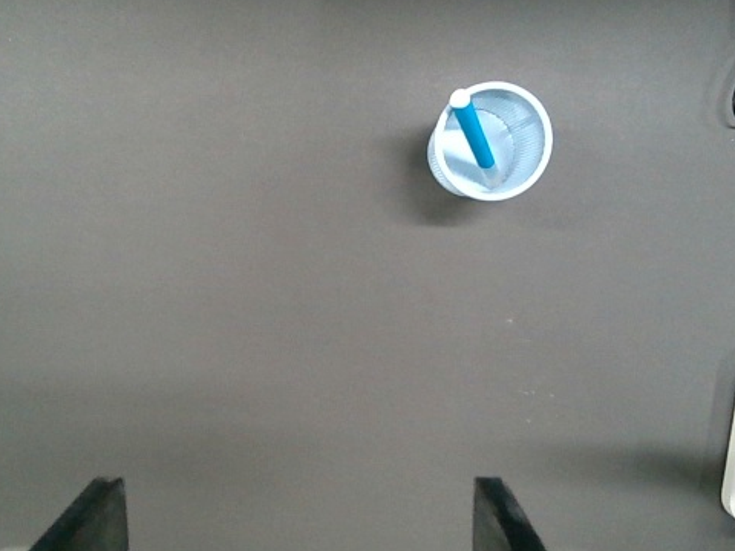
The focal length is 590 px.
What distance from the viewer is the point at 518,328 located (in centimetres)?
58.0

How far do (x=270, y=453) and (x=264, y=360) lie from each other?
9.7cm

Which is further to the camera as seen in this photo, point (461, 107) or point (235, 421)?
point (235, 421)

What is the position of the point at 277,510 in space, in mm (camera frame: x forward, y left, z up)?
(597, 92, -241)

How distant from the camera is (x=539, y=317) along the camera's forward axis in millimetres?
579

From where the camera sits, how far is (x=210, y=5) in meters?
0.539

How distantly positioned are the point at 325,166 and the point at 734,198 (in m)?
0.380

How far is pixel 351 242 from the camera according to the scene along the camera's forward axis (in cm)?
56.7

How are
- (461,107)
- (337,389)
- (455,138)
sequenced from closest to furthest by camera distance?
(461,107) < (455,138) < (337,389)

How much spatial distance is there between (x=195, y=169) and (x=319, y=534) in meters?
0.388

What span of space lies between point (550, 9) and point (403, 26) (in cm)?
13.2

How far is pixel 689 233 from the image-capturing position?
57.3cm

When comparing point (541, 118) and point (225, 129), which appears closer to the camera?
point (541, 118)

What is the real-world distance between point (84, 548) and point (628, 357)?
1.834 feet

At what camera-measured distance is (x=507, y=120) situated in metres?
0.515

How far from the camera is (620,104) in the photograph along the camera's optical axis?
558mm

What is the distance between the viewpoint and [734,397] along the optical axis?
59.2 centimetres

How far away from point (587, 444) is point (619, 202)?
0.778 ft

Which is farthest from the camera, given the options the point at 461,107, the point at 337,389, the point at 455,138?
the point at 337,389

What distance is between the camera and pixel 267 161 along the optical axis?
0.556 meters

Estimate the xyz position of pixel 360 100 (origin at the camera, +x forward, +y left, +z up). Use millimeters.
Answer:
(552, 7, 162)

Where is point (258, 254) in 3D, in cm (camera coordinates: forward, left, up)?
(56.6, 10.6, 2.0)

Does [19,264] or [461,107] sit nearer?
[461,107]
